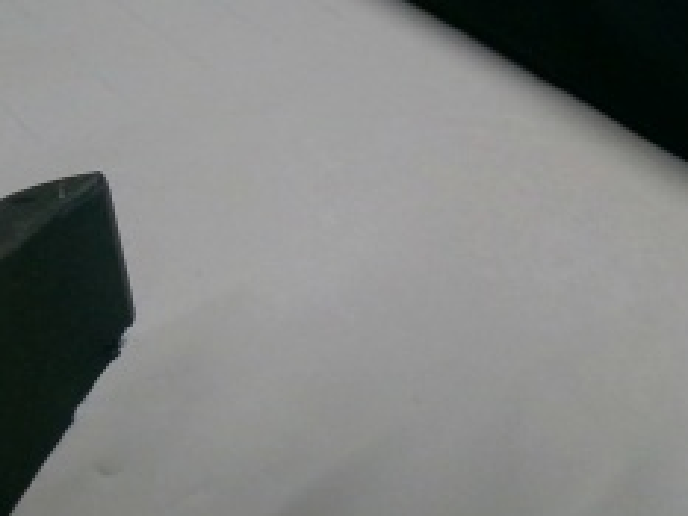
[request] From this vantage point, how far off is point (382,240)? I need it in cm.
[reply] 17.1 centimetres
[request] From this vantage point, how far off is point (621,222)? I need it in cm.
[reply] 17.7 centimetres
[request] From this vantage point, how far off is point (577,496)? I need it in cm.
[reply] 12.3 centimetres
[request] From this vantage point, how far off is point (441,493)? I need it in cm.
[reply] 12.4 centimetres
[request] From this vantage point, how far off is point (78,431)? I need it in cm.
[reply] 13.4 centimetres
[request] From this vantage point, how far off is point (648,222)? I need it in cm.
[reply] 17.7 centimetres
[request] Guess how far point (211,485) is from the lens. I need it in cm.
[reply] 12.6 centimetres
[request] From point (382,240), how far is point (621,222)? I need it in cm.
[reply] 7.0 centimetres
